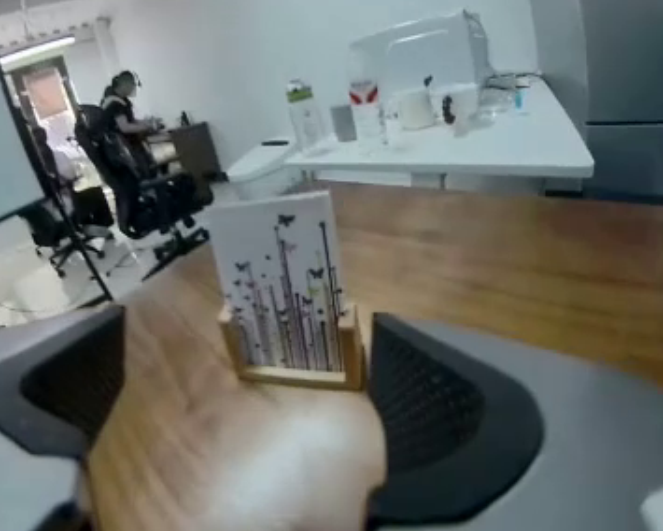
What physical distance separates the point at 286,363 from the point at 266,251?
0.335 feet

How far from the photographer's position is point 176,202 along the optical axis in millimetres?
1336

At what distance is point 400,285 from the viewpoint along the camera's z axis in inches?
12.75

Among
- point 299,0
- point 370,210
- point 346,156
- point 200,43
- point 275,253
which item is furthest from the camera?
point 200,43

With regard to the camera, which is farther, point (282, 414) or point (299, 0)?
point (299, 0)

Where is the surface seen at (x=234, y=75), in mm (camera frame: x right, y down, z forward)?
(-777, -1635, 1974)

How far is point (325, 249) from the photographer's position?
0.643 ft

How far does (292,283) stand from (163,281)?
273 mm

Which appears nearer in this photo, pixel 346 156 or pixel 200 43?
pixel 346 156

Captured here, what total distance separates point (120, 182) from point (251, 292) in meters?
1.448

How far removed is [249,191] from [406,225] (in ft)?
5.670

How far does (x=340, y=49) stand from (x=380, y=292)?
1.727 m

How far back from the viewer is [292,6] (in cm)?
134.9

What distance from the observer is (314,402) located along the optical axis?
230 millimetres

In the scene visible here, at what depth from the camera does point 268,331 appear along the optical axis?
232 millimetres

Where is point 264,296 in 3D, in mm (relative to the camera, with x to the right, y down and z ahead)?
(-50, 25, 218)

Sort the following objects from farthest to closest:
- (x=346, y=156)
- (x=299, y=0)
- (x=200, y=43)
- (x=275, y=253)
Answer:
(x=200, y=43)
(x=299, y=0)
(x=346, y=156)
(x=275, y=253)

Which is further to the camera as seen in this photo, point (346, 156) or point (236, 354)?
point (346, 156)

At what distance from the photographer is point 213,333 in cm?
29.6

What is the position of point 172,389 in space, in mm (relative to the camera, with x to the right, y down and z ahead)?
(-139, 127, 243)

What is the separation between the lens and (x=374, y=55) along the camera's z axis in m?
0.681

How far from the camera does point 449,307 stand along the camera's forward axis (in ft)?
0.944

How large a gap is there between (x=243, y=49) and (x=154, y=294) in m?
2.286
